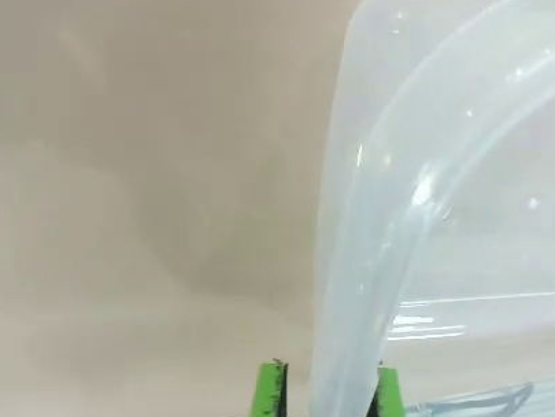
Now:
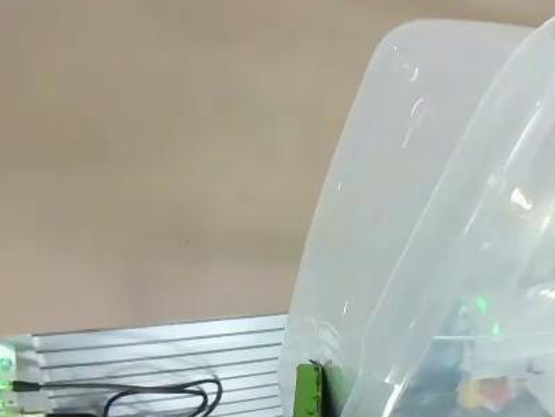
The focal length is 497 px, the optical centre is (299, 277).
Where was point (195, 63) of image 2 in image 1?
out of view
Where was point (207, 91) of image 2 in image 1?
out of view
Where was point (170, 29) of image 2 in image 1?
out of view
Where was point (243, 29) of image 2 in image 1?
out of view
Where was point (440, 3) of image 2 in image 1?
out of view
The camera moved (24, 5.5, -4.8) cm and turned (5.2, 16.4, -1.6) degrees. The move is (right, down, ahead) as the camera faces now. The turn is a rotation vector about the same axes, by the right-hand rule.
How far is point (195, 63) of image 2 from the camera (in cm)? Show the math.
In image 1: out of view, so can't triangulate
Depth ≈ 27.2 cm
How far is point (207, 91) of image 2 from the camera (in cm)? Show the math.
In image 1: out of view, so can't triangulate
Depth ≈ 28.7 cm
